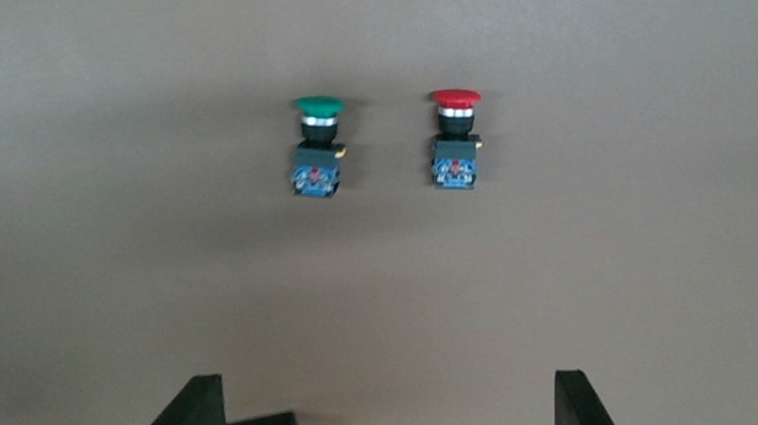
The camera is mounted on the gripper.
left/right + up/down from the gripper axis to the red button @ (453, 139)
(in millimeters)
35 millimeters to the right, then 56 millimeters up
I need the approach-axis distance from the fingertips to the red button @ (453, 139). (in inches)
11.8 inches
